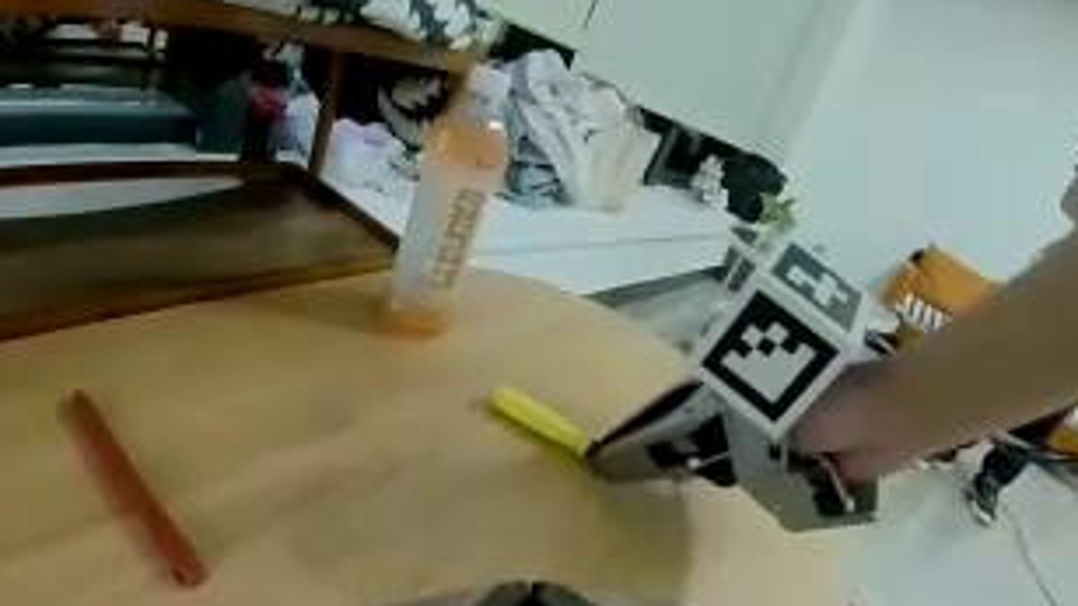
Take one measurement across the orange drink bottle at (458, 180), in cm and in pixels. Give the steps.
Physical size ~ 21.7 cm
Edge pixels: (420, 334), (486, 68)
Apparent size = sqrt((486 - 420)**2 + (334 - 68)**2) = 274 px
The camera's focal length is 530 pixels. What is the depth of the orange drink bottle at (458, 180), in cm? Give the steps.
Depth = focal length * physical size / apparent size = 530 * 21.7 / 274 = 42.0 cm
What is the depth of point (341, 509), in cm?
27.5
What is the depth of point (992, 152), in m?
2.77
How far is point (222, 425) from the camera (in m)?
0.29
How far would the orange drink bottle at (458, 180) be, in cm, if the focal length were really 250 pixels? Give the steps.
Depth = focal length * physical size / apparent size = 250 * 21.7 / 274 = 19.8 cm
